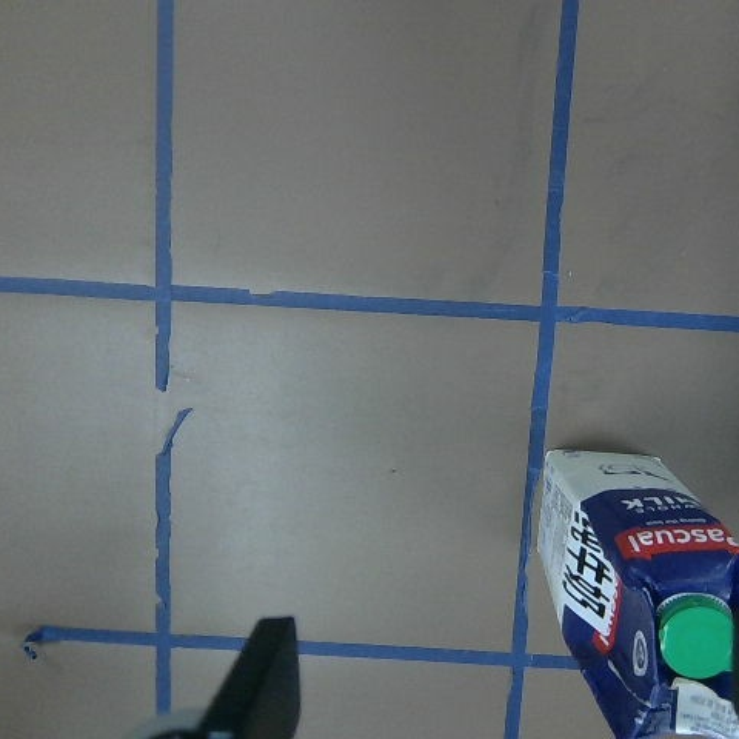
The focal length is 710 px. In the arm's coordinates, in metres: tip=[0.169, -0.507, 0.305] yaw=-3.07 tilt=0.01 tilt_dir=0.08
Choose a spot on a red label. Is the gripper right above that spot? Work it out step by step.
Red label: pixel (644, 542)
Where the gripper would land: (483, 414)
Error right in the image ≈ 0.066 m
Error up in the image ≈ -0.030 m
Image right, in the arm's axes = (cos(yaw), sin(yaw)) = (cos(-3.07), sin(-3.07)) = (-0.997, -0.072)
Image up, in the arm's axes = (-sin(yaw), cos(yaw)) = (0.072, -0.997)
Move = error right * image right + error up * image up = 0.066 * (-0.997, -0.072) + (-0.030) * (0.072, -0.997) = (-0.068, 0.025) m
Goal = tip + move = (0.169, -0.507) + (-0.068, 0.025) = (0.101, -0.482) m
Length of the move = sqrt((-0.068)^2 + 0.025^2) = 0.072 m
Lined up (within 0.02 m)? 0.072 >= 0.02, so no
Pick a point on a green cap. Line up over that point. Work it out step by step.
Green cap: pixel (695, 619)
Where the gripper would land: (483, 414)
Error right in the image ≈ 0.079 m
Error up in the image ≈ -0.053 m
Image right, in the arm's axes = (cos(yaw), sin(yaw)) = (cos(-3.07), sin(-3.07)) = (-0.997, -0.072)
Image up, in the arm's axes = (-sin(yaw), cos(yaw)) = (0.072, -0.997)
Move = error right * image right + error up * image up = 0.079 * (-0.997, -0.072) + (-0.053) * (0.072, -0.997) = (-0.083, 0.047) m
Goal = tip + move = (0.169, -0.507) + (-0.083, 0.047) = (0.086, -0.460) m
Length of the move = sqrt((-0.083)^2 + 0.047^2) = 0.095 m
Already lined up (within 0.02 m)? 0.095 >= 0.02, so no
